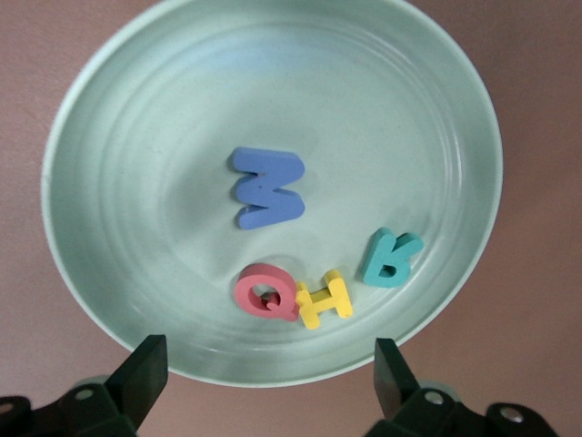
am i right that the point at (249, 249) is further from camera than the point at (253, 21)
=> yep
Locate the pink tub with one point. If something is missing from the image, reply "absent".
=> absent
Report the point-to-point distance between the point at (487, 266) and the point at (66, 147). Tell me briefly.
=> ~0.233 metres
